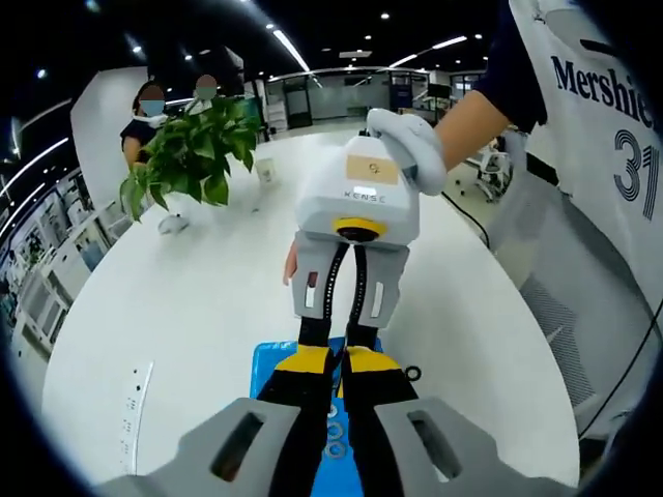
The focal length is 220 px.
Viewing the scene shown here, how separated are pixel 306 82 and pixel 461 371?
22.014 feet

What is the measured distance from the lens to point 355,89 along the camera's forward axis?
4.944 metres

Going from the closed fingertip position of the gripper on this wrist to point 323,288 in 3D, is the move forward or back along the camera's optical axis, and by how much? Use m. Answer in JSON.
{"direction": "forward", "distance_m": 0.044}

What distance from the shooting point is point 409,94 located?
483.8cm

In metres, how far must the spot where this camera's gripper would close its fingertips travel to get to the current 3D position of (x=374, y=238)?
0.067

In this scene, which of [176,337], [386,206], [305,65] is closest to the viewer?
[386,206]

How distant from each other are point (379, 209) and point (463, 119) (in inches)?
8.64

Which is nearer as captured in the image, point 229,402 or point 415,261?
point 229,402

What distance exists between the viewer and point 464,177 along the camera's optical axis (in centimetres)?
249.7

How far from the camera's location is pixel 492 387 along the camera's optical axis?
16.0cm

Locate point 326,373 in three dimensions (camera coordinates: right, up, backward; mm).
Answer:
(-3, -55, -86)

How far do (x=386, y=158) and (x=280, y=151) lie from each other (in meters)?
1.157

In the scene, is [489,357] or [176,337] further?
[176,337]

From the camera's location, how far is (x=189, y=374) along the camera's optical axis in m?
0.207

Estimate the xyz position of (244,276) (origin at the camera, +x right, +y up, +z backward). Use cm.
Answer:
(-15.3, -4.6, -34.9)

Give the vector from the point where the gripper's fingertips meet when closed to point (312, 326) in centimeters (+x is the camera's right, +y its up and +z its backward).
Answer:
(-2.0, 0.2, -3.9)

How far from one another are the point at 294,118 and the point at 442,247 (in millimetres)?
6447

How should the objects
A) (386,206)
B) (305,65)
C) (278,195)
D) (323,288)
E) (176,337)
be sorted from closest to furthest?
(386,206)
(323,288)
(176,337)
(278,195)
(305,65)

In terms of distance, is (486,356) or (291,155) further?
(291,155)

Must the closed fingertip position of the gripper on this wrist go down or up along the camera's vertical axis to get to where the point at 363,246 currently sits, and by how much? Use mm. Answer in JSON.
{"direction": "up", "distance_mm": 61}

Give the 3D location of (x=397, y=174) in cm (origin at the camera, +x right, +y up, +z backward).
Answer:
(3.2, 3.8, -10.3)

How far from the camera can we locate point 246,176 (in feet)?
2.671

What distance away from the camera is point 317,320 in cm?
15.5

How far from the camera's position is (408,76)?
177.05 inches

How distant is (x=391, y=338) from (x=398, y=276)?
0.400ft

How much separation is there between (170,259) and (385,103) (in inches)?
259.71

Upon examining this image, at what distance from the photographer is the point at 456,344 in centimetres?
21.8
